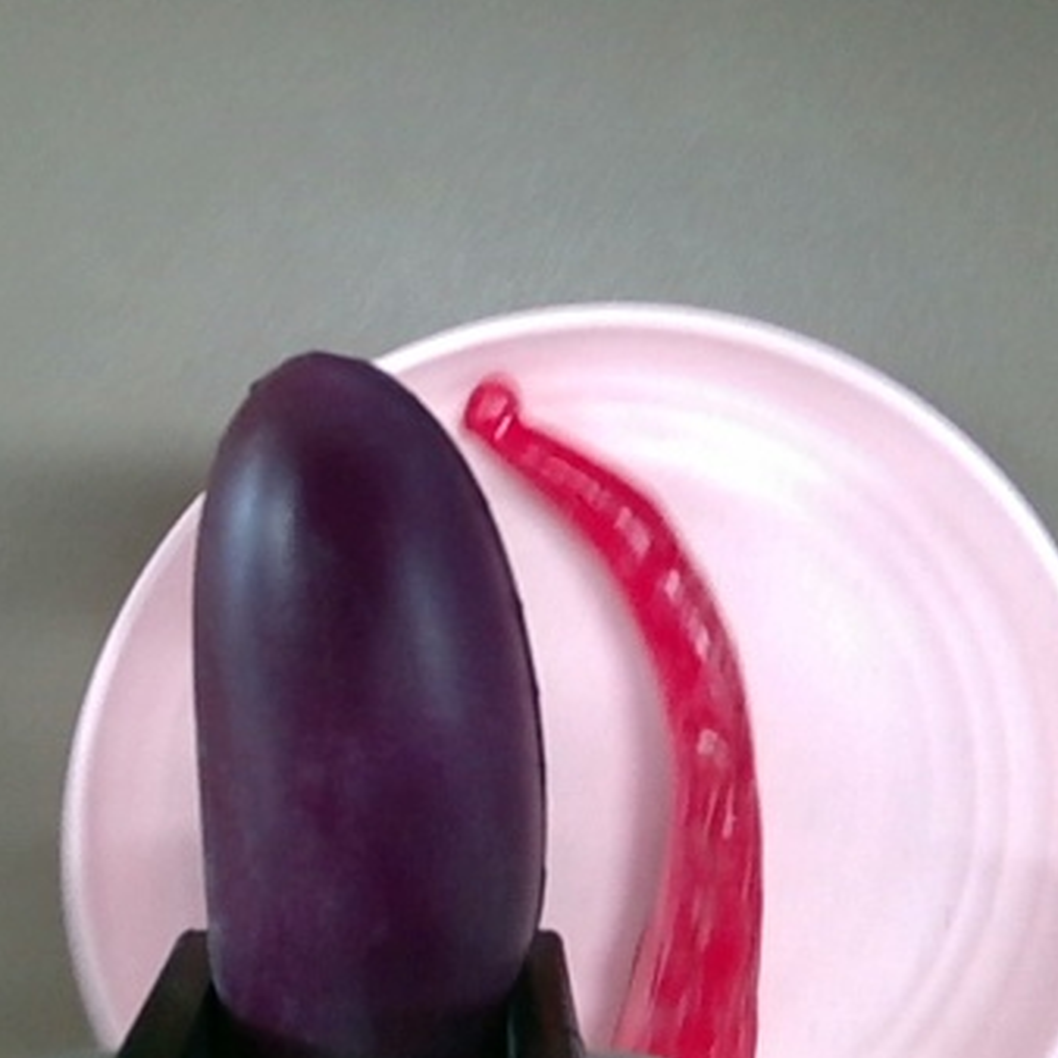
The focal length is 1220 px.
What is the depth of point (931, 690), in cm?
24.0
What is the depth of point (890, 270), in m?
0.24
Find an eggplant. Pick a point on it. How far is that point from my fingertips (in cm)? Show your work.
Where the fingertips would meet: at (365, 1001), depth: about 16.4 cm
Eggplant: at (364, 677), depth: about 12.2 cm
Forward = object depth - fingertip depth = 12.2 - 16.4 = -4.2 cm
Right of the fingertips: about 0.3 cm
Down from the fingertips: about -4.9 cm
Distance = sqrt(forward^2 + right^2 + down^2) = sqrt((-4.2)^2 + 0.3^2 + (-4.9)^2) = 6.5 cm
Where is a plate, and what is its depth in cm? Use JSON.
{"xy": [943, 771], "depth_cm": 24.2}
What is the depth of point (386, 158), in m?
0.23
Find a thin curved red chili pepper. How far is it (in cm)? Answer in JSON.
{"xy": [693, 990], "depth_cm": 24.3}
